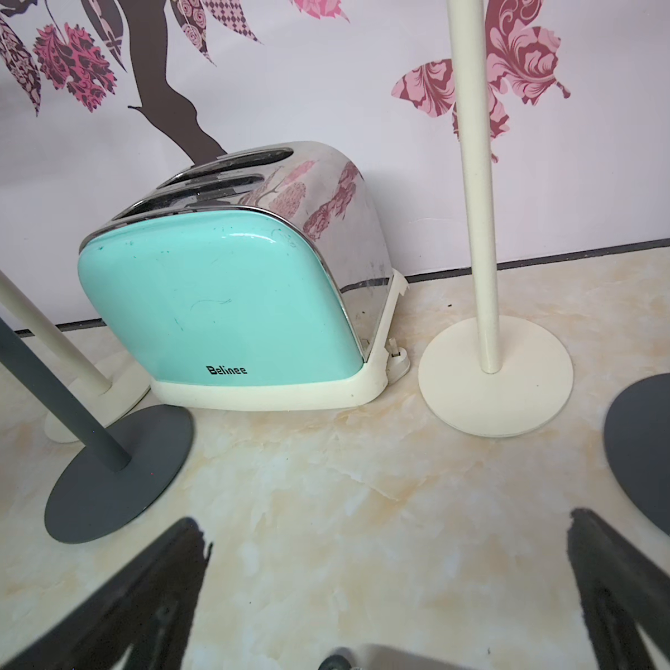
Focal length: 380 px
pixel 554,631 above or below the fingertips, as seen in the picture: Below
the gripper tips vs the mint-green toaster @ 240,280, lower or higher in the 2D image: Lower
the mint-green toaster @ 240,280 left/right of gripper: Left
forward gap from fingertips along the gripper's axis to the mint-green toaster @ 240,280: 20.4 centimetres
